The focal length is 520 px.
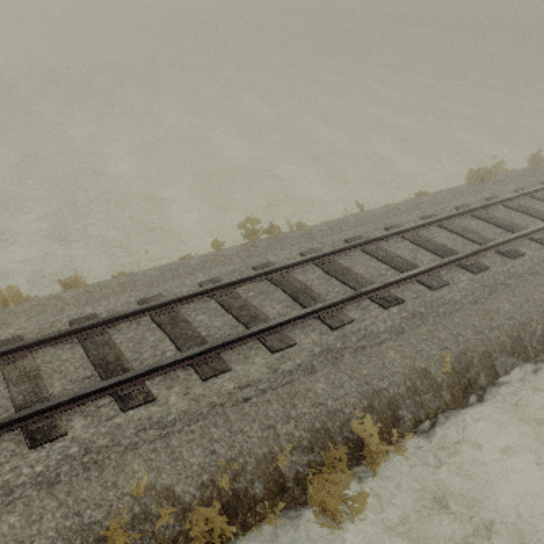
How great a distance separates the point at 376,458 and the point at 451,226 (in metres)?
7.87

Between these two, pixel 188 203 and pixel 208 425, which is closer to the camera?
pixel 208 425

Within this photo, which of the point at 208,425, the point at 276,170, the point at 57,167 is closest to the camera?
the point at 208,425

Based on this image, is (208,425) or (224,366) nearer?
(208,425)

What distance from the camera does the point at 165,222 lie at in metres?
15.8

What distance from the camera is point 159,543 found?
22.2 ft

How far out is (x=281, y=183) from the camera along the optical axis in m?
20.0

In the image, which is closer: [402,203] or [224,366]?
[224,366]

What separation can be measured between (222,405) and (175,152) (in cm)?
1537

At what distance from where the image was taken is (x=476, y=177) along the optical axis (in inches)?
724

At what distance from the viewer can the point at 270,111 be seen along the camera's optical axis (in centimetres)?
2912

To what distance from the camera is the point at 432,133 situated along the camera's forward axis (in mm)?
27750

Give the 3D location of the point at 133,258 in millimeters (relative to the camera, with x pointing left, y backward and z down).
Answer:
(3748, -13638, -362)

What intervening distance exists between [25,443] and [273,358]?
4.20 meters

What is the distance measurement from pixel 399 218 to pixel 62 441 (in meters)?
10.8

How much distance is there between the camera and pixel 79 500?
22.0 feet

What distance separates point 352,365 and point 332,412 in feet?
4.00

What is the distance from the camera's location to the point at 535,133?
2901 cm

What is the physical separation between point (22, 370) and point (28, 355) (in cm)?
36

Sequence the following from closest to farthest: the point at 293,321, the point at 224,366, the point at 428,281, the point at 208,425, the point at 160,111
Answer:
the point at 208,425 → the point at 224,366 → the point at 293,321 → the point at 428,281 → the point at 160,111
